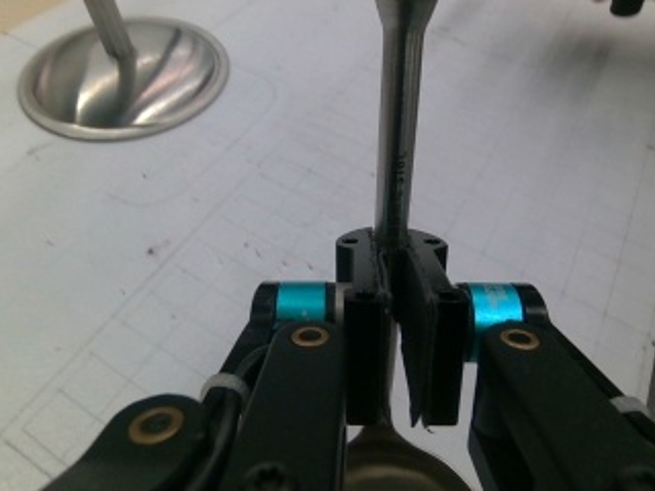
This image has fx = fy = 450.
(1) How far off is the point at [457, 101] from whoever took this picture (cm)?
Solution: Approximately 33.1 cm.
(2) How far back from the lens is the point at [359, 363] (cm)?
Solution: Looks like 8.0 cm.
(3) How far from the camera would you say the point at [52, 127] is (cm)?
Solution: The depth is 29.8 cm.
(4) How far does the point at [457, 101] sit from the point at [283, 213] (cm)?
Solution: I get 16.6 cm.
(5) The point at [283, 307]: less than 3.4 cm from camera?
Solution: No
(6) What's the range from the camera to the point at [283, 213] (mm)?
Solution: 268 mm, roughly.
